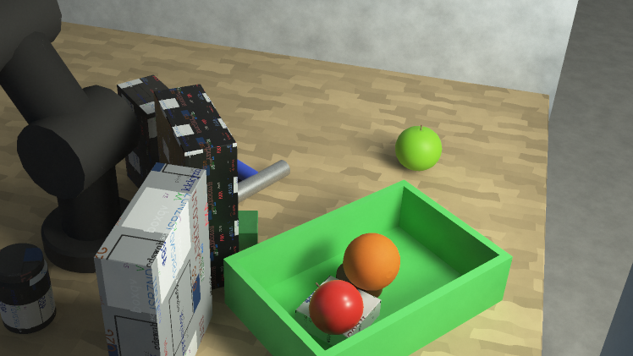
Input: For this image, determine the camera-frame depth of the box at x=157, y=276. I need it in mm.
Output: 758
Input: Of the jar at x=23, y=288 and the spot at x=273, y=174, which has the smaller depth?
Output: jar at x=23, y=288
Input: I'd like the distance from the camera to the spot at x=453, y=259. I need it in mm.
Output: 1078
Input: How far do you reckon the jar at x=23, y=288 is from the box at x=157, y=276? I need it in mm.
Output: 243
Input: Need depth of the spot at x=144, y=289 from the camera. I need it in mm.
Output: 754
